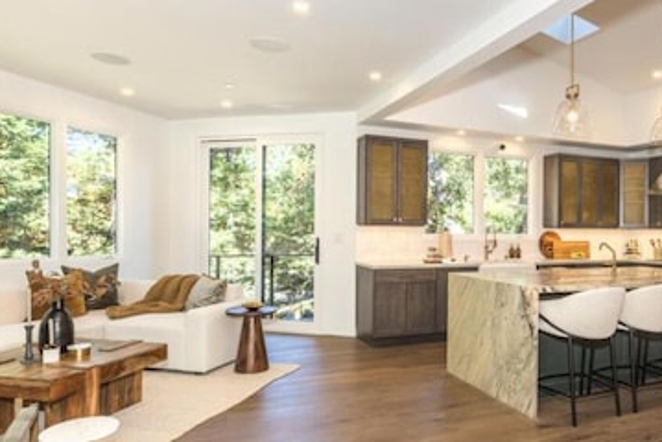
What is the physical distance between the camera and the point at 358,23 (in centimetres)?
382

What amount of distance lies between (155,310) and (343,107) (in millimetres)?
3142

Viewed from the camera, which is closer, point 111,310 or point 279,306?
point 111,310

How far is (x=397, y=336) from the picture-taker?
19.4 feet

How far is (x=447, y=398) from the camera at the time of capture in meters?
3.91

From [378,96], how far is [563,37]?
2360 mm

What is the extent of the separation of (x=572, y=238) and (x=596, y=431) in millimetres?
4482

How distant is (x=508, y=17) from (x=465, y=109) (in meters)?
2.83

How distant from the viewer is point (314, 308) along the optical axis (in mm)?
6764

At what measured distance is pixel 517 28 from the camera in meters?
3.29

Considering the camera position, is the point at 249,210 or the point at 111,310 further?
the point at 249,210

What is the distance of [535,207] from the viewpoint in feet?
22.8

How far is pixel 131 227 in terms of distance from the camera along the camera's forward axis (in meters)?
6.88

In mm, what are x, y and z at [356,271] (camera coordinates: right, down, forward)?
(362, 642, 6497)

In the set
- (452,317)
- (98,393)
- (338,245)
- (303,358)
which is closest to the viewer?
(98,393)

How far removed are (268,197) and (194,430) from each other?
12.7ft

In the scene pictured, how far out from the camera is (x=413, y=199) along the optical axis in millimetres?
6371

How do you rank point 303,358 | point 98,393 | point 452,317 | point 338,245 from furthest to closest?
point 338,245, point 303,358, point 452,317, point 98,393

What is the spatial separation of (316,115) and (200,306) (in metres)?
2.91

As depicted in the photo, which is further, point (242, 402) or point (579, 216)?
point (579, 216)

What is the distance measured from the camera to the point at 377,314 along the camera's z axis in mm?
5840

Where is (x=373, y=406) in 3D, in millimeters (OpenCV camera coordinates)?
(339, 1401, 3853)

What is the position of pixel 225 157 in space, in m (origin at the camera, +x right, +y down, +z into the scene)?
(-1.35, -0.85, 7.29)
